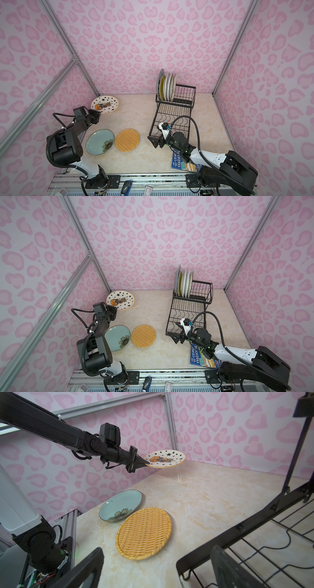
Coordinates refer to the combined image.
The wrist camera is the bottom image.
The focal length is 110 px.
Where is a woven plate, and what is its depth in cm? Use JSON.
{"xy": [144, 533], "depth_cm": 34.7}
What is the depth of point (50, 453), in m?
0.494
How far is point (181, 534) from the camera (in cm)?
31.6
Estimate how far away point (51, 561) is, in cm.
30.1
